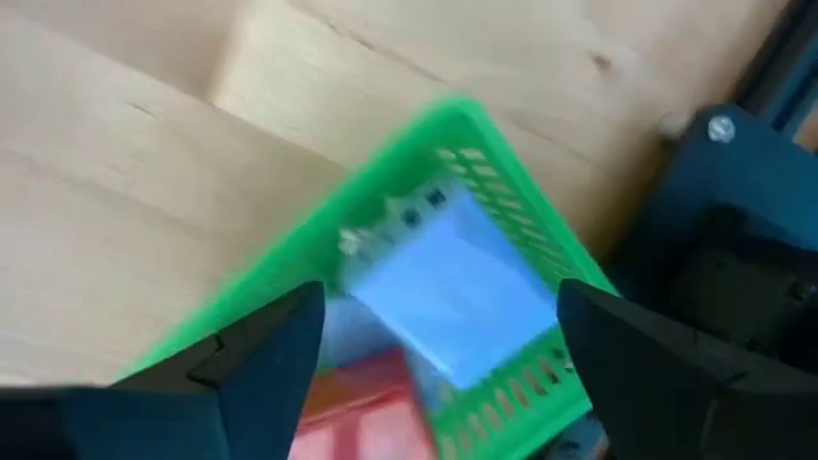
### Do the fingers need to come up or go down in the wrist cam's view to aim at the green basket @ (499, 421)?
Down

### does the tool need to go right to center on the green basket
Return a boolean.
True

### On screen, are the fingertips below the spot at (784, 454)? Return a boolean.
False

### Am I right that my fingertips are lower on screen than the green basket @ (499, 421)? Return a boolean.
False

